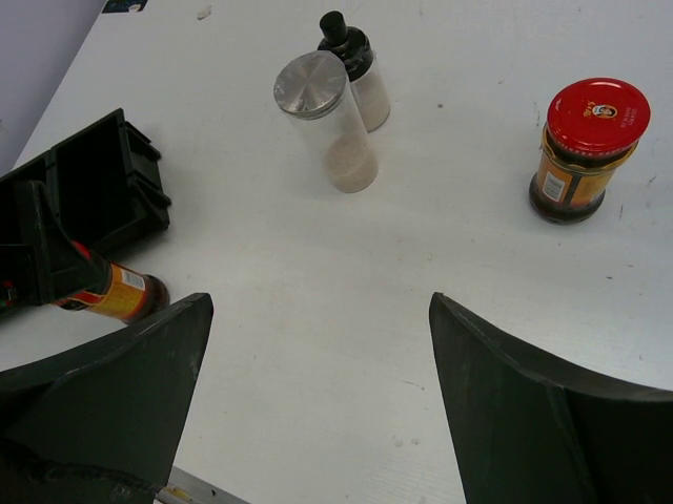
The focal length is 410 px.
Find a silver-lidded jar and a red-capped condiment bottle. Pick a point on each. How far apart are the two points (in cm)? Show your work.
Silver-lidded jar: pixel (311, 89), depth ~ 36.2 cm
Red-capped condiment bottle: pixel (599, 116), depth ~ 29.6 cm
Gap across the image ~ 21.8 cm
Depth gap = 36.2 - 29.6 = 6.6 cm
Total distance = sqrt(gap across the image**2 + depth gap**2) = sqrt(21.8**2 + 6.6**2) = 22.8 cm
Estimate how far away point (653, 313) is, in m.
0.359
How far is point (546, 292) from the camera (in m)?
0.391
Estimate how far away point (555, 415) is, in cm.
6.6
